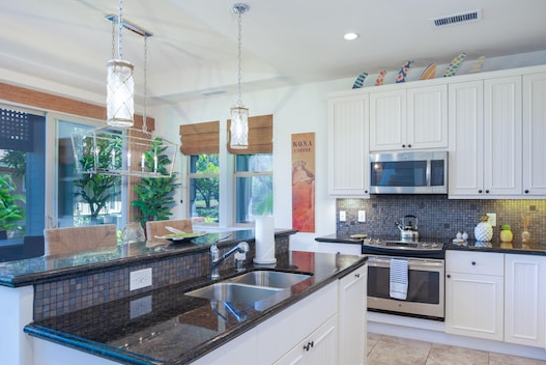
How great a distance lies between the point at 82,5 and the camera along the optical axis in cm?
330

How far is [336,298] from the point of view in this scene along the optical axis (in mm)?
2292

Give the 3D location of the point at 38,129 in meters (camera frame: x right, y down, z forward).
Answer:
(-2.75, -0.62, 4.52)

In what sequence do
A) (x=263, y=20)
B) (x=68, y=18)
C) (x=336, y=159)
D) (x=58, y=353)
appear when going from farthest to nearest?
1. (x=336, y=159)
2. (x=68, y=18)
3. (x=263, y=20)
4. (x=58, y=353)

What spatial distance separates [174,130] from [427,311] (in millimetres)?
4168

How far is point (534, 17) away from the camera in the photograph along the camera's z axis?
2.98 metres

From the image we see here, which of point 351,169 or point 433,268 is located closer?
point 433,268

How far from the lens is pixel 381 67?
415 cm

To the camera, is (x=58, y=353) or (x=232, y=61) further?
(x=232, y=61)

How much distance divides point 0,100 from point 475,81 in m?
4.73

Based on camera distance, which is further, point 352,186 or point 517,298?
point 352,186

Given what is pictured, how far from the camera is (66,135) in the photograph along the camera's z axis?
4.79 meters

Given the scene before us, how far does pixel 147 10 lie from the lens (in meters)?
3.39

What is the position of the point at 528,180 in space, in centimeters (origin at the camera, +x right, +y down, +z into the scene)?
(226, -1, 343)

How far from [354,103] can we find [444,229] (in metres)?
1.62

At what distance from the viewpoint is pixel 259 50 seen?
3613 millimetres

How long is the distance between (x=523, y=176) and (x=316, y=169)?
2.08m

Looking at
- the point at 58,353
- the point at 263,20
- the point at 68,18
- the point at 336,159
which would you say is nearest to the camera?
the point at 58,353

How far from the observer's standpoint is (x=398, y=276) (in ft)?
11.7

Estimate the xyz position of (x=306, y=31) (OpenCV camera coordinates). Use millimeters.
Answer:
(272, -1236, 3220)

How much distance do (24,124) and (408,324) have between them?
15.3 ft

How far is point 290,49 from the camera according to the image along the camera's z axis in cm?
360

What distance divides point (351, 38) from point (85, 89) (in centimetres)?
336
